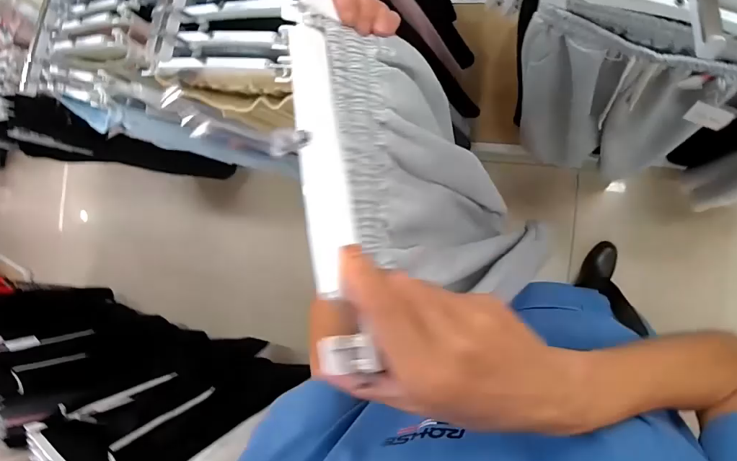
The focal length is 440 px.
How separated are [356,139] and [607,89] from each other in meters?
0.50

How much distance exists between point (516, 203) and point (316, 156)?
1.27m

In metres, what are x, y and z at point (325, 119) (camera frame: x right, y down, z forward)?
(-0.029, -0.074, 0.291)

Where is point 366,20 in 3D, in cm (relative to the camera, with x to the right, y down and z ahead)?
(-0.2, -17.5, 34.0)

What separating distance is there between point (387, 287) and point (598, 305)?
38.4cm

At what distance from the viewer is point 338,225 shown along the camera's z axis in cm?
26.9

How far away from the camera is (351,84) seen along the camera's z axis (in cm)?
31.8

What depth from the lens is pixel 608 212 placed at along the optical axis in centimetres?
139.1

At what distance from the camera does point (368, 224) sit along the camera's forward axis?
310 millimetres

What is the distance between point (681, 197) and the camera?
1155 mm

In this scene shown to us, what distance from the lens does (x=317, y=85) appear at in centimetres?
29.6

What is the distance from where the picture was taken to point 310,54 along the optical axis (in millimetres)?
300

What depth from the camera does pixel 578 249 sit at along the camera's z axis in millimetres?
1410

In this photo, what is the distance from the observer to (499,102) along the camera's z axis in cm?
132.3

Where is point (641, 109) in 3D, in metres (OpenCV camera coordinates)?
(0.415, -0.177, 0.560)
